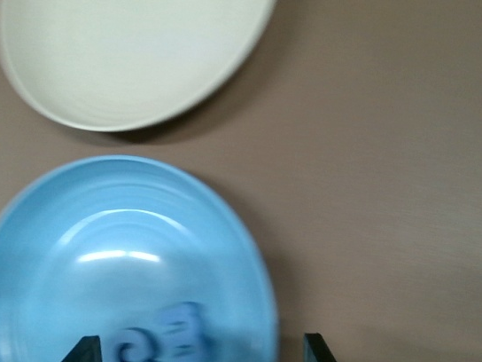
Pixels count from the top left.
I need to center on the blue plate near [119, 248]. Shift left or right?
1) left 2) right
1)

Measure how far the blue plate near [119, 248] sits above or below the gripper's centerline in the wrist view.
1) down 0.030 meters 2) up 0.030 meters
2)

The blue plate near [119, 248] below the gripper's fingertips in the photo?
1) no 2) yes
1)

